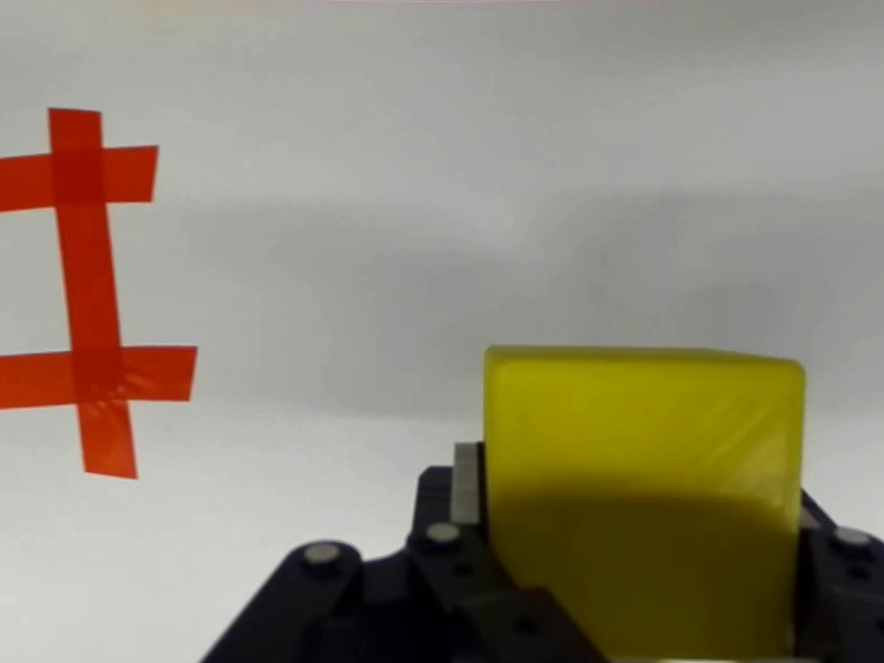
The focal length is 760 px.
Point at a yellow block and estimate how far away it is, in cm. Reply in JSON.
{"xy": [639, 437], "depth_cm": 12.7}
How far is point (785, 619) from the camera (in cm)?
13.0
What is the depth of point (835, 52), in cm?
23.2
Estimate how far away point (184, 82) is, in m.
0.249
